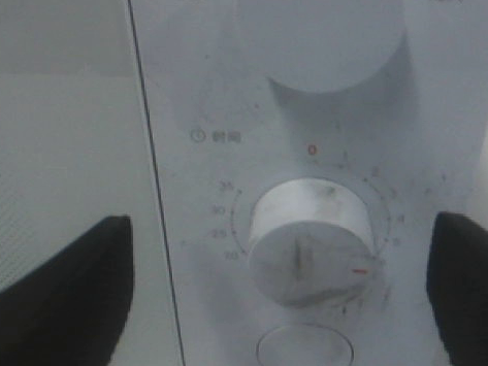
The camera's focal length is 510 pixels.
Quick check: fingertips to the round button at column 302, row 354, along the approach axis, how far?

0.046 metres

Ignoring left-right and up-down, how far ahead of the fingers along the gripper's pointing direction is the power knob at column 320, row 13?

0.007 metres

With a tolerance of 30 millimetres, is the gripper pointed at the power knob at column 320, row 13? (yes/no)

no

